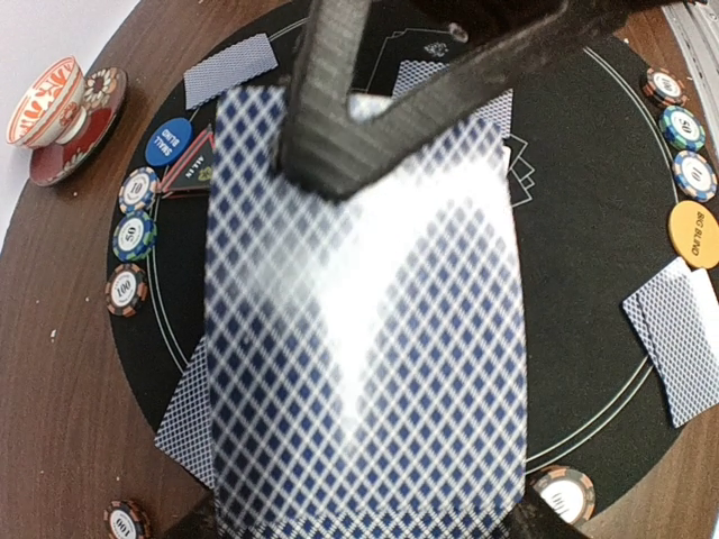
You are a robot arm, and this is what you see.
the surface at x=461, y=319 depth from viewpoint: 3 inches.
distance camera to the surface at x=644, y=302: 7 inches.
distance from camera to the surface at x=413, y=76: 10 inches.
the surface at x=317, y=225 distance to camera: 3 inches.
